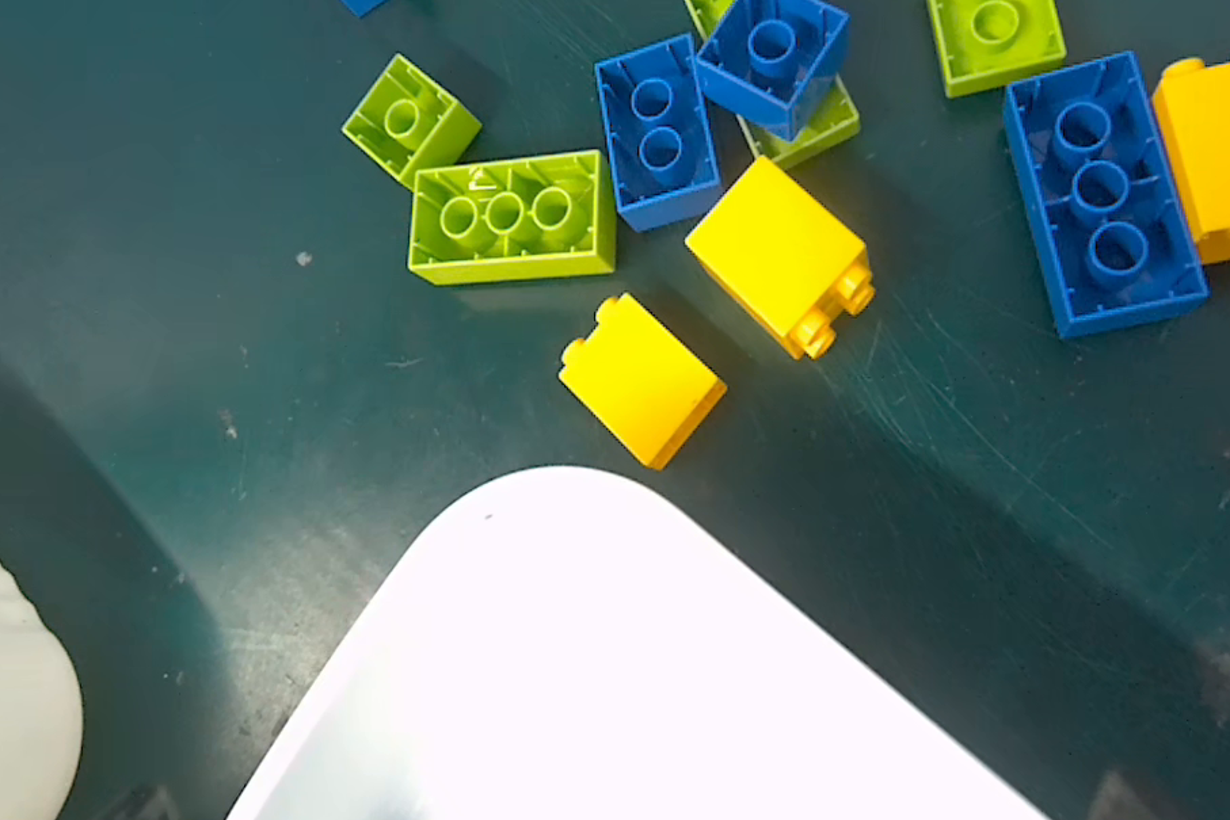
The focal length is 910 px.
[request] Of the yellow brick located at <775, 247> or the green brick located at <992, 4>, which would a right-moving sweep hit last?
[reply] The green brick
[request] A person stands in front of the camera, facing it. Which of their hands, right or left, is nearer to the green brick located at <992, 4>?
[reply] Left
